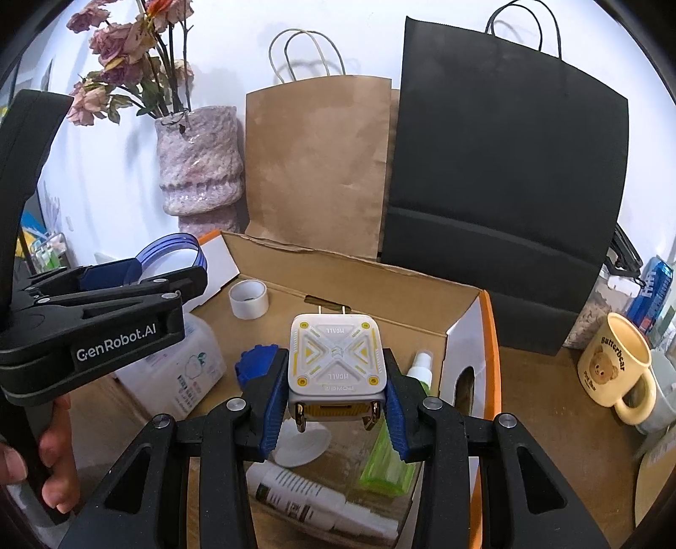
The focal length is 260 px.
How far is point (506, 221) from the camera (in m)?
0.194
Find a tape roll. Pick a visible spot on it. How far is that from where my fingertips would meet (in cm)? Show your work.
Where the fingertips would meet: at (336, 358), depth ≈ 12.9 cm
Tape roll: at (249, 299), depth ≈ 28.9 cm
Ahead = object depth - fingertip depth = 28.9 - 12.9 = 16.0 cm
Right of the fingertips ≈ -10.0 cm
Down from the fingertips ≈ -2.2 cm
Total distance = sqrt(ahead^2 + right^2 + down^2) = sqrt(16.0^2 + (-10.0)^2 + (-2.2)^2) = 19.0 cm
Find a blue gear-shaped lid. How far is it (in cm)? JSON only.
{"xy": [255, 365], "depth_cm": 20.3}
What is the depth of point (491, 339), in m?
0.163
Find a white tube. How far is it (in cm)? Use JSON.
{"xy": [312, 498], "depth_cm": 10.8}
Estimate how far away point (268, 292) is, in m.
0.317
